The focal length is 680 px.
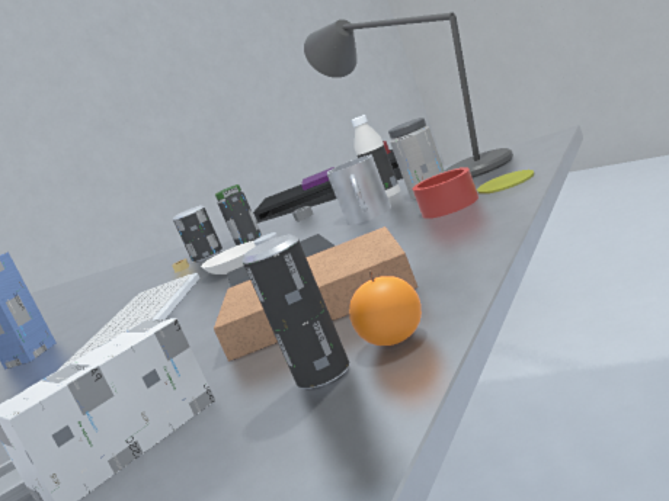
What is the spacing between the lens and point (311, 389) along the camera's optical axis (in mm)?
610

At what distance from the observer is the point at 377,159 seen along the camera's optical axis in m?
1.354

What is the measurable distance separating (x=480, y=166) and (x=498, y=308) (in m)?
0.611

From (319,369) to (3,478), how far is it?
35.6cm

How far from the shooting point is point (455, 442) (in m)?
1.929

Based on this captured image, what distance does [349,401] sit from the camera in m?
0.559

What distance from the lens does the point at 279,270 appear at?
1.894 ft

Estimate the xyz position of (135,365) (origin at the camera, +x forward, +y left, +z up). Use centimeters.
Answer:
(62.2, 18.1, -10.5)

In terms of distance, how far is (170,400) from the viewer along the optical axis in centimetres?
64.2

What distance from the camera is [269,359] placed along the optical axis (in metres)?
0.730

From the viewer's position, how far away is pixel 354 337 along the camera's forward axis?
695mm

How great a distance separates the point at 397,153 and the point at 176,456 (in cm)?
75.2

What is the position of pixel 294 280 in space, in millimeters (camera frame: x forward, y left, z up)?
(582, 34, -26)

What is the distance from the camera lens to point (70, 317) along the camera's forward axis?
146.0cm

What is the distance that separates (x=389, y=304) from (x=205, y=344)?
35.0 centimetres

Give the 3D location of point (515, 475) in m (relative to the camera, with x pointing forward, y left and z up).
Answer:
(1.686, -0.451, -0.561)

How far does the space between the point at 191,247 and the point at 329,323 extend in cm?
93.7
